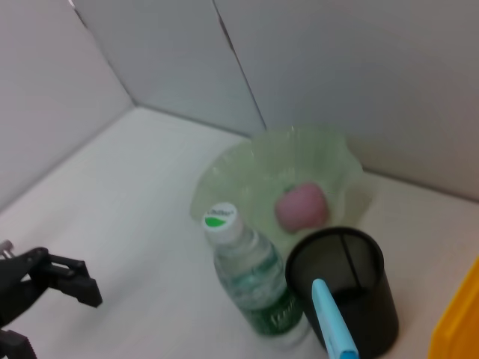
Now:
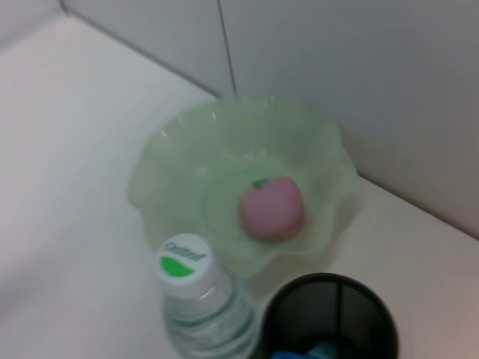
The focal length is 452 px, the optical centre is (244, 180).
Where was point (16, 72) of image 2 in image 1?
[102, 151]
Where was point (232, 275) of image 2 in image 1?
[258, 233]
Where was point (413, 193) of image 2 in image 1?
[414, 176]
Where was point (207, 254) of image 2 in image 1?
[234, 211]
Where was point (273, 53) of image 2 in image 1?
[283, 91]
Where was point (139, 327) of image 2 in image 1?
[211, 309]
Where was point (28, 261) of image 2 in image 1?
[126, 278]
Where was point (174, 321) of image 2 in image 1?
[223, 268]
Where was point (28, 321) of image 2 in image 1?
[131, 318]
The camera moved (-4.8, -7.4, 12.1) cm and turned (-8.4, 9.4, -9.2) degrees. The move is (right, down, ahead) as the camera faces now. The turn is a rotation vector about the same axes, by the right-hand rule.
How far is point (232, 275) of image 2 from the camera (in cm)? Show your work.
Match in image 1: (258, 233)
Lens distortion: small
With the camera's turn undone = (258, 233) rotated by (8.4, -9.4, 9.2) degrees = (180, 162)
Shift in y = 162 - 275 = -113 px
Pixels from centre = 162 - 180 = -18 px
Depth = (focal length * move down - pixels from centre * move ahead) / shift = (452 * (-7.4) - (-18) * 12.1) / (-113) = (-3344.8 - (-217.8)) / (-113) = -3127 / (-113) = 27.7 cm
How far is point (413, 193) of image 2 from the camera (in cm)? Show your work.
Match in image 1: (414, 176)
Lens distortion: small
With the camera's turn undone = (414, 176) rotated by (8.4, -9.4, 9.2) degrees = (338, 132)
Shift in x = 338 - 413 = -75 px
Pixels from centre = 338 - 244 = 94 px
Depth = (focal length * move right - pixels from centre * move ahead) / shift = (452 * (-4.8) - 94 * 12.1) / (-75) = (-2169.6 - 1137.4) / (-75) = -3307 / (-75) = 44.1 cm
